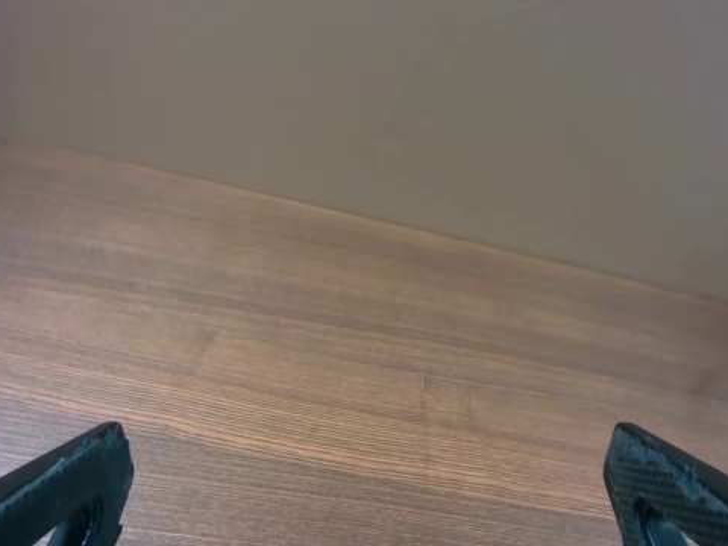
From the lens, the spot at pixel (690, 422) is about 413 millimetres away.
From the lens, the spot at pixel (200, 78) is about 535 millimetres away.
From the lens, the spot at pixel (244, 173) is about 593 millimetres away.
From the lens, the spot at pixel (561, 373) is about 432 millimetres away.
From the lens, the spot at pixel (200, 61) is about 526 millimetres away.
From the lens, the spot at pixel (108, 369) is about 320 millimetres away.
